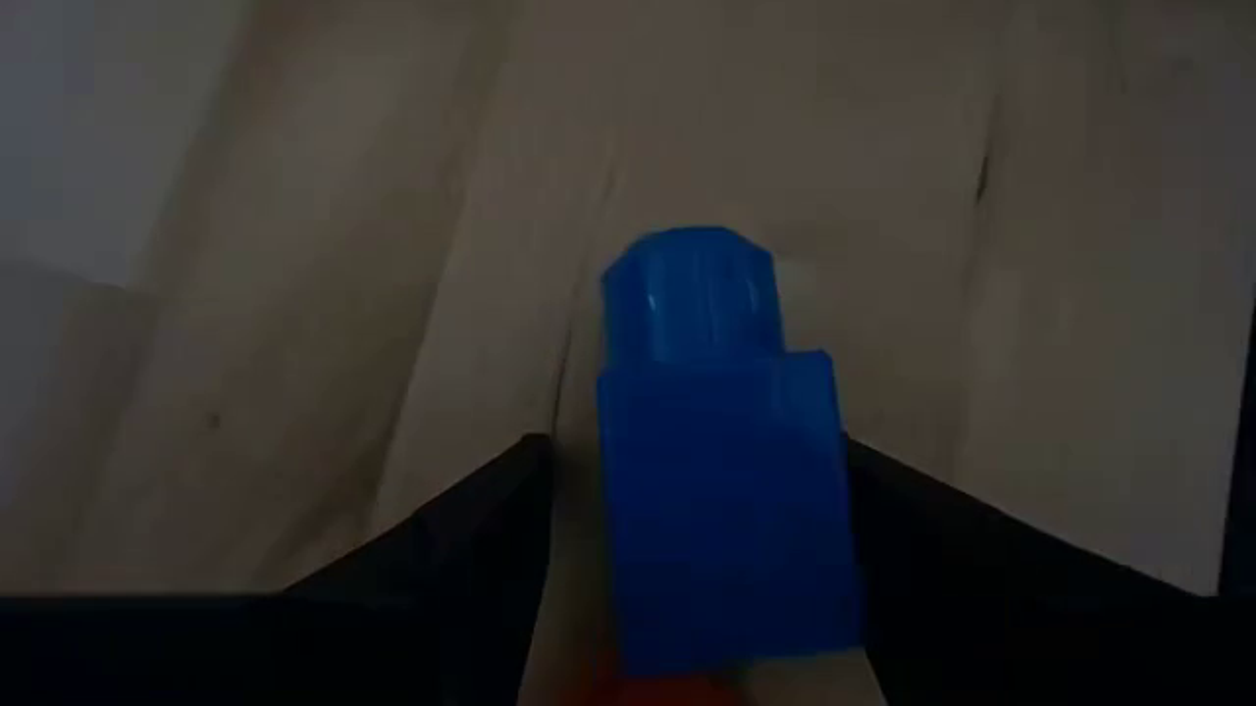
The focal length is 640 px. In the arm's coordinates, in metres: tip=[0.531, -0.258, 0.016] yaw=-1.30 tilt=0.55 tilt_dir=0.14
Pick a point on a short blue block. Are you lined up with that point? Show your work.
Short blue block: at (725, 461)
Where the gripper would land: (691, 469)
Offset right in the picture: about 0.000 m
Offset up in the picture: about 0.000 m
Picture right, in the arm's axes = (cos(yaw), sin(yaw)) = (cos(-1.30), sin(-1.30)) = (0.267, -0.964)
Picture up, in the arm's axes = (-sin(yaw), cos(yaw)) = (0.964, 0.267)
Move = offset right * picture right + offset up * picture up = 0.000 * (0.267, -0.964) + 0.000 * (0.964, 0.267) = (0.000, 0.000) m
New position = tip + move = (0.531, -0.258) + (0.000, 0.000) = (0.531, -0.258) m
Length of the move = sqrt(0.000^2 + 0.000^2) = 0.000 m
Lined up (within 0.02 m)? 0.000 < 0.02, so yes
